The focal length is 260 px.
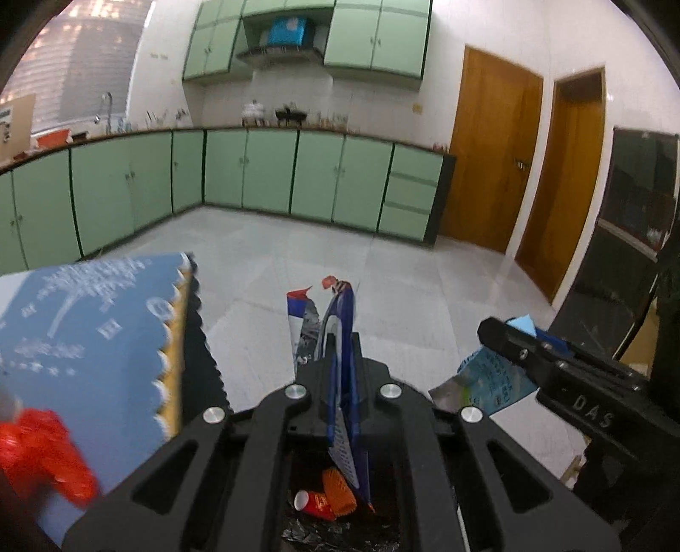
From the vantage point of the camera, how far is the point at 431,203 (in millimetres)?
1865

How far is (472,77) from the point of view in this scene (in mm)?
1702

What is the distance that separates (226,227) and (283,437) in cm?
202.8

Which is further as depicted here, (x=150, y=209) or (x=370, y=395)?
(x=150, y=209)

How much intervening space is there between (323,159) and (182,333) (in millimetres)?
1909

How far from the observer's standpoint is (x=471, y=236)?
2456 mm

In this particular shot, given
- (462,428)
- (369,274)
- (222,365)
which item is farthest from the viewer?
(369,274)

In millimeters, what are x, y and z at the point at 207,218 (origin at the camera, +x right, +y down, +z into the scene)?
(-1149, -514, 1968)

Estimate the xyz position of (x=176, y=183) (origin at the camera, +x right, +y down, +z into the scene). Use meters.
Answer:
(-1.405, -0.809, 1.775)

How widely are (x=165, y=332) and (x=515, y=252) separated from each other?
2.88 m

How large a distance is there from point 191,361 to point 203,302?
686 millimetres

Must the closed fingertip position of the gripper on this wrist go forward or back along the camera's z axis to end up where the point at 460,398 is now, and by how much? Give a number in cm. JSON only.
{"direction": "forward", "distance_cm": 2.8}

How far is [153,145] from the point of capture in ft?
4.47

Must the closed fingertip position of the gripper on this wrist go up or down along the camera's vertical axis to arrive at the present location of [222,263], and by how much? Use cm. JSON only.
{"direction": "up", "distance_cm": 12.2}

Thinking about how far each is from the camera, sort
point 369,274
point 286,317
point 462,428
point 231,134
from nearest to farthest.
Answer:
point 462,428, point 286,317, point 369,274, point 231,134

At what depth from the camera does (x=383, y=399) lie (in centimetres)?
7.3

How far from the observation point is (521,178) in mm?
2056

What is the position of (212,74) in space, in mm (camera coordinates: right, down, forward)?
(-1280, -2015, 1737)

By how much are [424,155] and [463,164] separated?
0.73 m

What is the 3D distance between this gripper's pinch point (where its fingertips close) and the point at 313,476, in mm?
420

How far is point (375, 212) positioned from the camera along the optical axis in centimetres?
199.7

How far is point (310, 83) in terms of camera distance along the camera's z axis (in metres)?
2.03

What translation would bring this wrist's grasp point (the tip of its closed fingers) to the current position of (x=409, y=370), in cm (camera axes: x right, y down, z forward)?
(24.2, 30.1, 76.3)

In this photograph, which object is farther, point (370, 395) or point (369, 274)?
point (369, 274)

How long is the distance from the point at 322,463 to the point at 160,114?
2894 mm

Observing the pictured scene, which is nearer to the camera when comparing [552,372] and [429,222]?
[552,372]

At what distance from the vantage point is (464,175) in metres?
2.20
